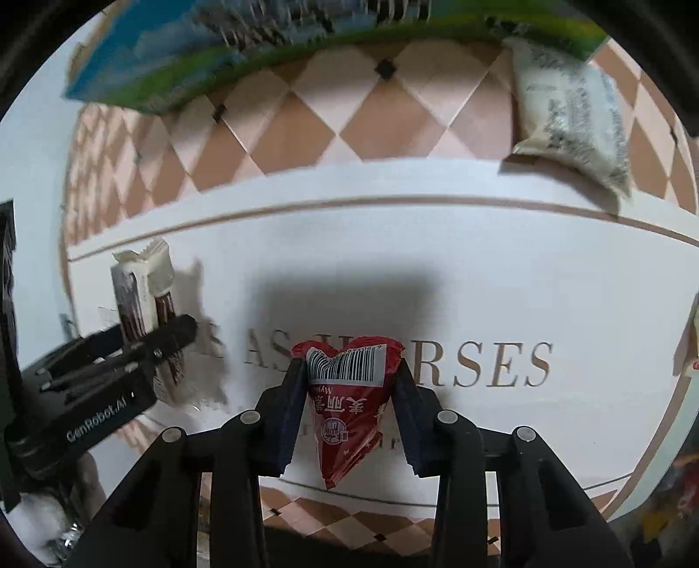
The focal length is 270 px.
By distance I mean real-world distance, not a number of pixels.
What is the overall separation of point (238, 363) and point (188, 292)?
6.5 centimetres

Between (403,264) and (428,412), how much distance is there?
76mm

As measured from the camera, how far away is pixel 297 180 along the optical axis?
5.36 inches

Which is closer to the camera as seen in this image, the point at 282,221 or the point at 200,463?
the point at 200,463

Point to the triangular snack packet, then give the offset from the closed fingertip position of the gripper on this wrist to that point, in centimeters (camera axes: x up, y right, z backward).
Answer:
(350, 393), offset (-0.2, -0.2, 2.9)

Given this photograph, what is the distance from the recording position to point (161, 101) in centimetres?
13.4

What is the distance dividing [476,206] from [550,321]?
0.248 ft

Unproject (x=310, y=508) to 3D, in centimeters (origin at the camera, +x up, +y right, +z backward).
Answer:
(-21.1, -4.0, -20.2)

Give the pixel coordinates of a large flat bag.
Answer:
[244,52]

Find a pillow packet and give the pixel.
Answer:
(572, 113)

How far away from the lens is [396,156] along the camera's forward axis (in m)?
0.12

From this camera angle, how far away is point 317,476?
18.6 centimetres

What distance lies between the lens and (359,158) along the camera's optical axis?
12.6 cm

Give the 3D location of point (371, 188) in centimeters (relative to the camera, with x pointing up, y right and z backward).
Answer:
(5.3, 1.0, -12.8)

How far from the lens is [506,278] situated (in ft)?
0.40

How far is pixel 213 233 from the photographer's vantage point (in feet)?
0.52

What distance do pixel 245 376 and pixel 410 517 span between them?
0.622 feet

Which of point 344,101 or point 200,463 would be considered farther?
point 344,101

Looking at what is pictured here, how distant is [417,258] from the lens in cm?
13.1
